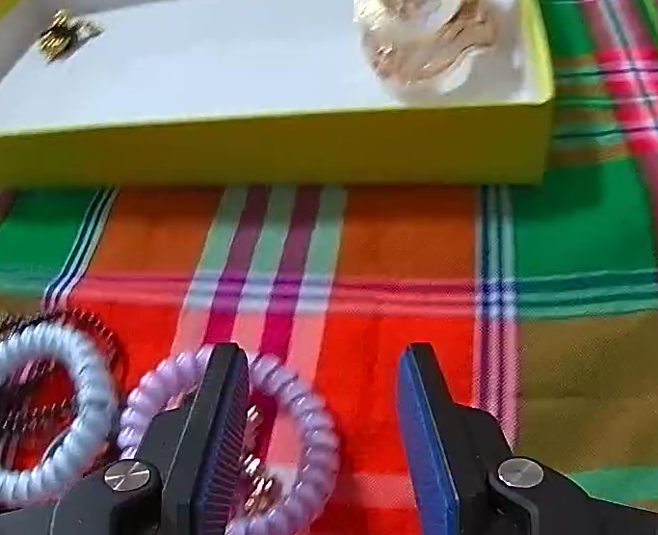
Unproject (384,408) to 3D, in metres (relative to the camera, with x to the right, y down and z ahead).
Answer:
(0.014, 0.035, 0.146)

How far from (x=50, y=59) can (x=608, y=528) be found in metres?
0.316

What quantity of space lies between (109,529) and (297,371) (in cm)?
8.8

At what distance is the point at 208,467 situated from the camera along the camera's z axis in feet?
0.279

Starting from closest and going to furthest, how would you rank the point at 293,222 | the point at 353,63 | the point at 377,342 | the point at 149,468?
1. the point at 149,468
2. the point at 377,342
3. the point at 293,222
4. the point at 353,63

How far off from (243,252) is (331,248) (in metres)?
0.028

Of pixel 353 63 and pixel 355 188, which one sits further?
pixel 353 63

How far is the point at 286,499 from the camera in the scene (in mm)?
126

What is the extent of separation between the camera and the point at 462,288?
0.161 meters

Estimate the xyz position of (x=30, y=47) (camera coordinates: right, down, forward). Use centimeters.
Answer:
(-17.2, -12.3, 29.3)

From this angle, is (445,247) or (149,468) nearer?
(149,468)

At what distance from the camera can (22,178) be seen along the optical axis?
209 mm

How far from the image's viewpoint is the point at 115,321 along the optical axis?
17.3cm

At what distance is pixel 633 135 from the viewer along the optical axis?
0.180m

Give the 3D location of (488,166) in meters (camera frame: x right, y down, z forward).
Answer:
(0.048, -0.030, 0.172)

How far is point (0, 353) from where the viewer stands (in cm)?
15.4

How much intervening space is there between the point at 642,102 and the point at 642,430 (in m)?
0.122

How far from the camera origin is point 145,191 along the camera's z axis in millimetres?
205

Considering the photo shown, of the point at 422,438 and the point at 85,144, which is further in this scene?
the point at 85,144

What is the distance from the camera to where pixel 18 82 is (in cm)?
27.2

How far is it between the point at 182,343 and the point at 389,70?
0.387ft

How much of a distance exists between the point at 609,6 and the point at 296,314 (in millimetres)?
197

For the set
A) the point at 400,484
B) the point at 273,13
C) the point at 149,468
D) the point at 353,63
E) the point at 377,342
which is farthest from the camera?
the point at 273,13
